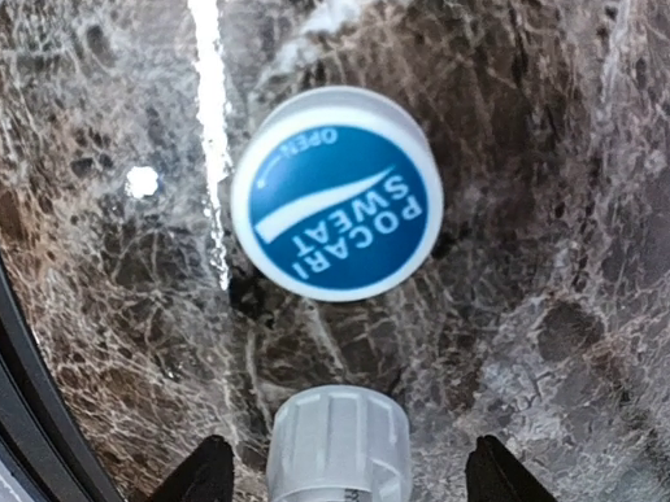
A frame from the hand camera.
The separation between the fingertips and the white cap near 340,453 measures 0.018 m.
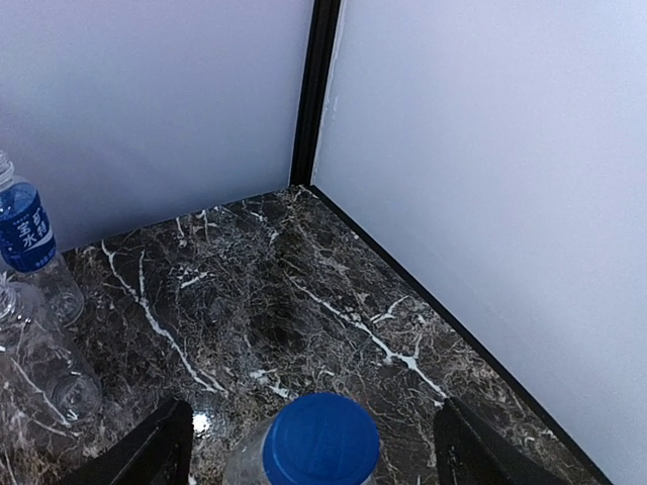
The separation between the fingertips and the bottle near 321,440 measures 0.015 m.
